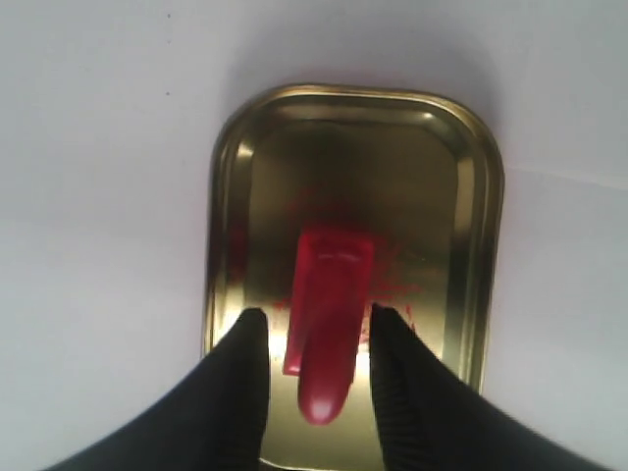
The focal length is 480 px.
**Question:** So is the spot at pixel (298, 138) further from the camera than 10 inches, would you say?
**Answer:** no

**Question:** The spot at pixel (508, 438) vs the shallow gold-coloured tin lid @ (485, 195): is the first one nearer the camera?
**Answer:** yes

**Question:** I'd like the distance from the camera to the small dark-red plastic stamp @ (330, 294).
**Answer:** ~5.0 inches

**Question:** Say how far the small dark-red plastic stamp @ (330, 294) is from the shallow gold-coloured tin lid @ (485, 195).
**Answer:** ~2.4 inches

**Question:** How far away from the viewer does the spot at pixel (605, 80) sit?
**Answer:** ~5.8 inches

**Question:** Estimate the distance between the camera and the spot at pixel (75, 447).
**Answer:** ~7.0 inches

